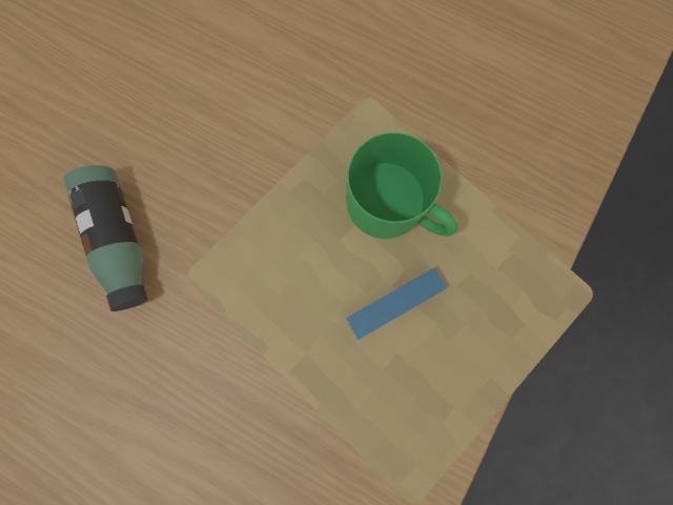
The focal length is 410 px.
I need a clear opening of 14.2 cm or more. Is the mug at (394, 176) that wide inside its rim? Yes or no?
no
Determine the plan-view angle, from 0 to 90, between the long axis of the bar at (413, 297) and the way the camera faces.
approx. 61 degrees
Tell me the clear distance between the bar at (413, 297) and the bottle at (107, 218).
approx. 17.4 cm
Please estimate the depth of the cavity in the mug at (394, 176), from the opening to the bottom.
approx. 6.2 cm
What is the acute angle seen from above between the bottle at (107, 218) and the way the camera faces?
approx. 21 degrees
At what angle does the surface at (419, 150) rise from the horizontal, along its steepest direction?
approx. 90 degrees
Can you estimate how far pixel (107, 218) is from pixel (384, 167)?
approx. 24.9 cm
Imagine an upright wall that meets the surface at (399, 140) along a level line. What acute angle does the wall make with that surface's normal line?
approx. 90 degrees
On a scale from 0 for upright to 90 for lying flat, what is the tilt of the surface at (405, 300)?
approx. 90 degrees
